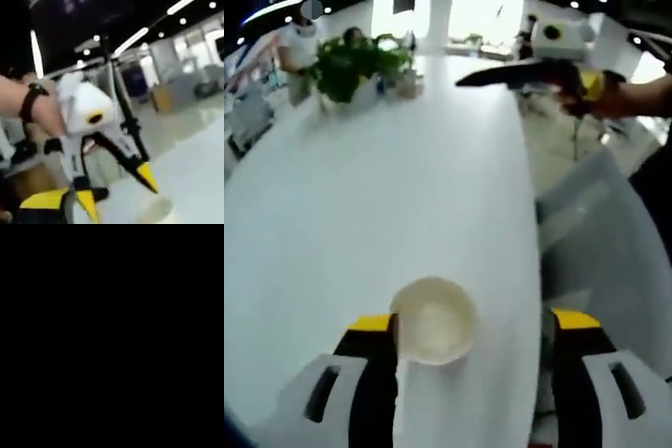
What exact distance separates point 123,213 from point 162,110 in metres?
5.27

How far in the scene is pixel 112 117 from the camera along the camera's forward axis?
321 millimetres

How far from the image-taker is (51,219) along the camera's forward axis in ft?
0.30

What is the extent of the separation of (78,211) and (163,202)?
0.41 meters

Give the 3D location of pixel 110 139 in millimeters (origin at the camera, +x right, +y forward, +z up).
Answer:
(-3, 344, -42)

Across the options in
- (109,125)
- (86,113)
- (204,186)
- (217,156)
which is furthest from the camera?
(217,156)

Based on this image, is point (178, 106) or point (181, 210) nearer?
point (181, 210)

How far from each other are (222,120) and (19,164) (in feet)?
5.95

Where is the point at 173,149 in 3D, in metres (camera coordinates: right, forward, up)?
(0.240, 0.825, -0.149)

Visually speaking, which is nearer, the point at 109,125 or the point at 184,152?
the point at 109,125

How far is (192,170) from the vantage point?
586 millimetres

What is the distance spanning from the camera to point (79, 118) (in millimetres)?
296

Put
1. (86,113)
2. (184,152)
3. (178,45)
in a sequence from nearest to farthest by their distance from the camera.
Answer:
(86,113)
(184,152)
(178,45)

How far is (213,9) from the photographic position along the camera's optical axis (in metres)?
4.64

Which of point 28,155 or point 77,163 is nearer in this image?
point 77,163

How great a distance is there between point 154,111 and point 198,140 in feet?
16.69

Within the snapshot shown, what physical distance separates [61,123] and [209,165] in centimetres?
45.2

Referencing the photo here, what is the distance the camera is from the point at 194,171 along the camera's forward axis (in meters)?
0.58

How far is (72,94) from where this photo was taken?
0.30 meters

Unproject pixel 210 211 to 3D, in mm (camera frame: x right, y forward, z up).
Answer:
(185, 379, -210)

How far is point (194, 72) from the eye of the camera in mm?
5195

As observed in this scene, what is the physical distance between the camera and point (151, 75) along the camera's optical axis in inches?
222.53

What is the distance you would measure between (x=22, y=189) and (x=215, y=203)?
6.290ft
